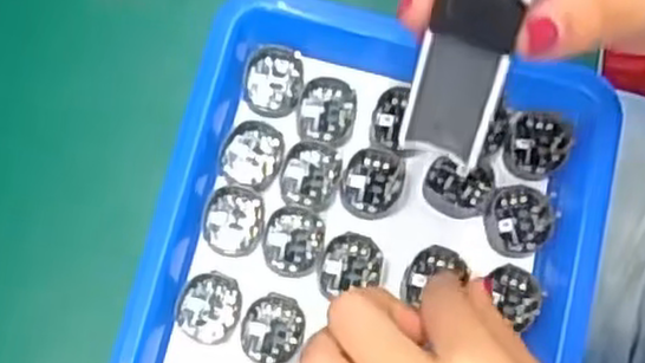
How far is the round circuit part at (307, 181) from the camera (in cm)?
35.9
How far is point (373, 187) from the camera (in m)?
0.356
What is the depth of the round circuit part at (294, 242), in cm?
35.3
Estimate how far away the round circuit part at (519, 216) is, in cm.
35.5
